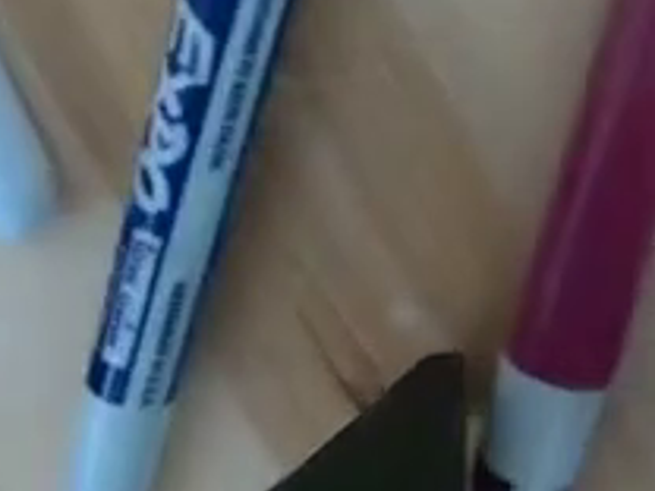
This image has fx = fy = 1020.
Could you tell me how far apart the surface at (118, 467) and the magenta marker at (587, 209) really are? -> 5.6 centimetres.
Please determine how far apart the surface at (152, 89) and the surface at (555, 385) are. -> 4.9 centimetres.
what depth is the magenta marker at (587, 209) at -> 8.7 centimetres.
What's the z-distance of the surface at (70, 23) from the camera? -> 10.6 centimetres.
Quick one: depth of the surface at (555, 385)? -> 9.1 centimetres.
